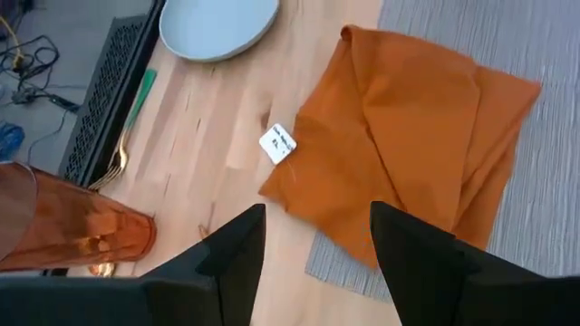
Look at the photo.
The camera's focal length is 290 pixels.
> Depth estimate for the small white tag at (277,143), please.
Depth: 364 millimeters.
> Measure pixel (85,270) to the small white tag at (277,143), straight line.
Roughly 295 millimeters.
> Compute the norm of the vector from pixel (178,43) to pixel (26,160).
They're about 1743 millimeters apart.
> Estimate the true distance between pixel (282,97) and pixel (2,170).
Approximately 288 millimeters.
